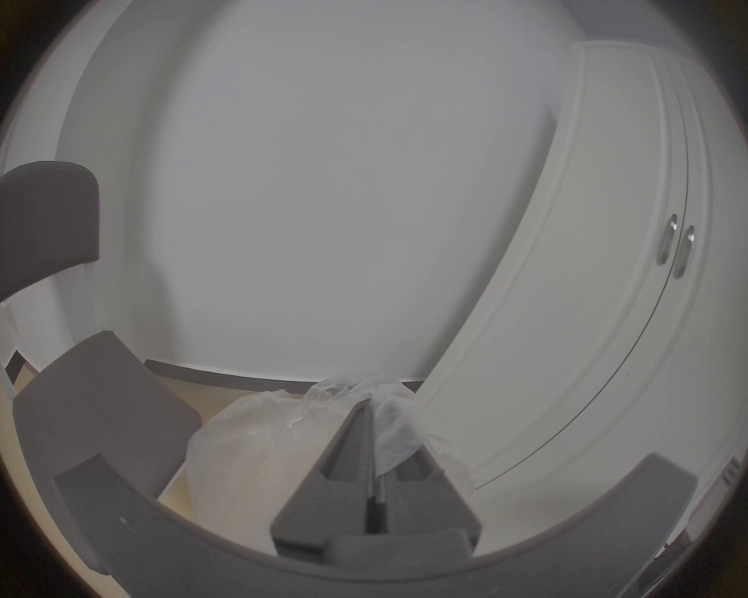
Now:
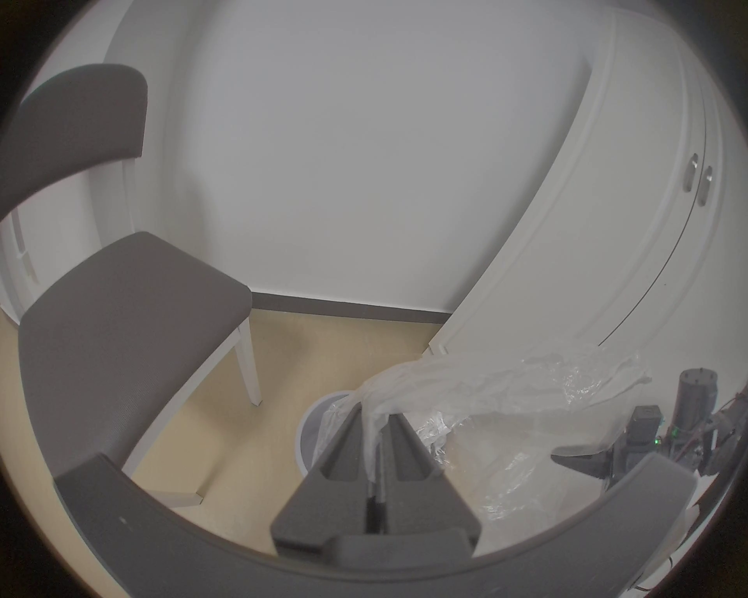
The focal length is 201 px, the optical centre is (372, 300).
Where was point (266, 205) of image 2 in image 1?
[222, 298]
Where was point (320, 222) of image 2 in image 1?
[275, 314]
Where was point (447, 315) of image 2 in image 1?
[417, 384]
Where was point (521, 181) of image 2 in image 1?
[479, 253]
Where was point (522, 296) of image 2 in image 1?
[478, 383]
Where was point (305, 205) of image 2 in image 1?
[259, 299]
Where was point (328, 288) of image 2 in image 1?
[290, 370]
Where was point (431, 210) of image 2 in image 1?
[387, 295]
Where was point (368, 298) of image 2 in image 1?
[331, 376]
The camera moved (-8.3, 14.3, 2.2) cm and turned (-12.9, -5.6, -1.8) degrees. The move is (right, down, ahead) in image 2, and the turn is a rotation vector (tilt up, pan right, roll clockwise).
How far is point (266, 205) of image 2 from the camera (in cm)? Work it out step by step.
In image 1: (222, 298)
Lens distortion: too large to triangulate
Depth by eye ≈ 52.8 cm
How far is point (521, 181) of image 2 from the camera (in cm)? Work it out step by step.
In image 1: (479, 253)
Lens distortion: too large to triangulate
Depth by eye ≈ 62.2 cm
